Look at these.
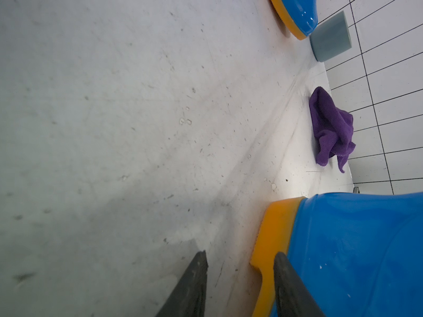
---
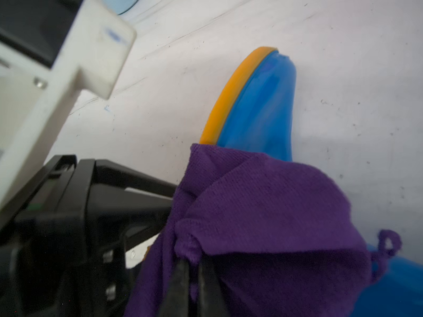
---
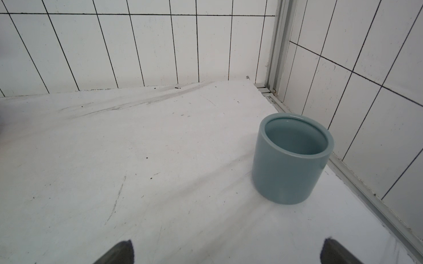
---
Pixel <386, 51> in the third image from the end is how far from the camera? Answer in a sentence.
The camera is 43.8cm from pixel <386, 51> in the third image from the end.
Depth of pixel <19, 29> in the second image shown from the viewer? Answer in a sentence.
The camera is 5.5cm from pixel <19, 29> in the second image shown.
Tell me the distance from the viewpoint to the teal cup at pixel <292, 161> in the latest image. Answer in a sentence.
I'd say 17.7cm.
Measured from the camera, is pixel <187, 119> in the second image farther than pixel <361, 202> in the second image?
Yes.
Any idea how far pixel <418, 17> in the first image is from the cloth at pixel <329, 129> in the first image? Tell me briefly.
Somewhere around 43.4cm.
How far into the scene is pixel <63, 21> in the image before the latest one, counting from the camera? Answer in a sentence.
It's roughly 6.1cm from the lens.
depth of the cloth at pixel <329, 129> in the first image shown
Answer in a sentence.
The depth is 28.4cm.
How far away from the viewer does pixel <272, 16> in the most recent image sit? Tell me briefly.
Depth: 45.7cm.
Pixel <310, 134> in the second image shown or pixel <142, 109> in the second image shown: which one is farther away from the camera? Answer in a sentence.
It would be pixel <142, 109> in the second image shown.
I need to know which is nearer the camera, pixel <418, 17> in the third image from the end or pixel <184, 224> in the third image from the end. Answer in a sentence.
Pixel <184, 224> in the third image from the end is closer to the camera.
